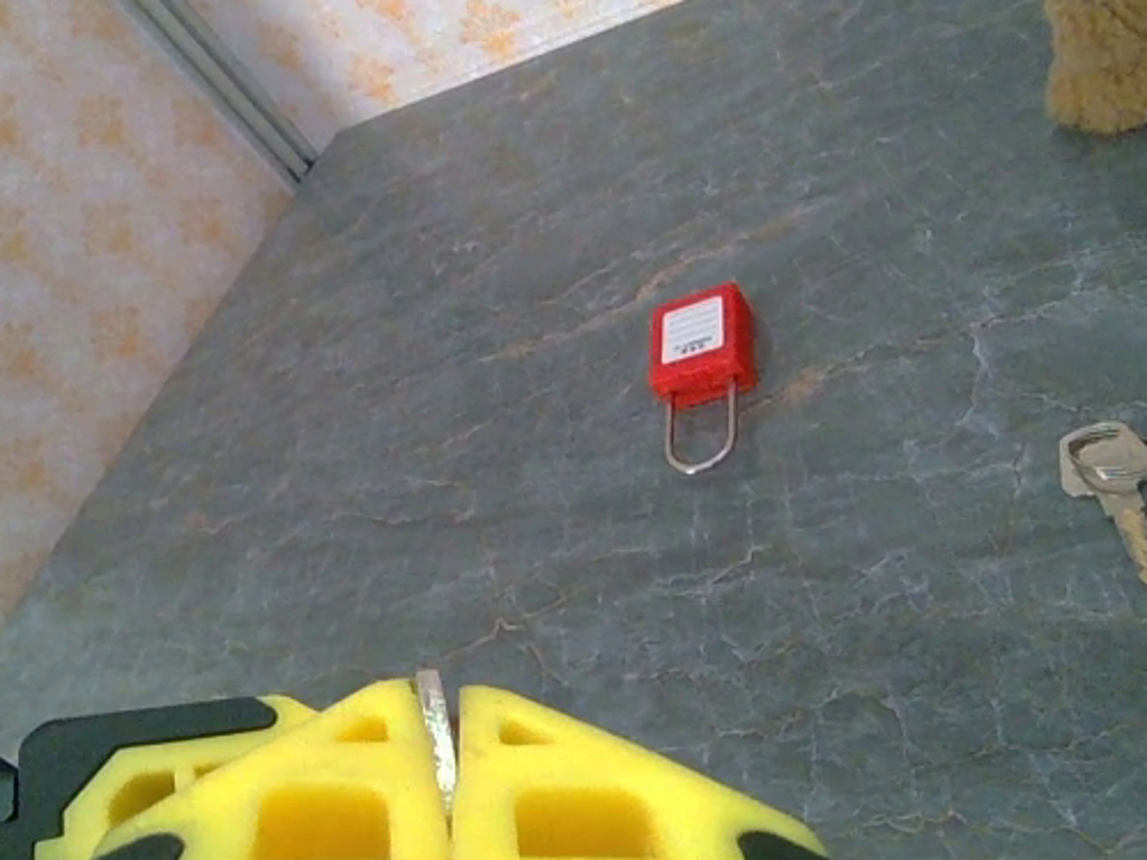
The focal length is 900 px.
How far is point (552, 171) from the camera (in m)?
0.572
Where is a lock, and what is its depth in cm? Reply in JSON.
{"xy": [704, 329], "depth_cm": 37.0}
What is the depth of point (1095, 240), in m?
0.310
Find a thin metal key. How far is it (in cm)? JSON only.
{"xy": [1113, 461], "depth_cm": 25.7}
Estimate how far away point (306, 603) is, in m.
0.447
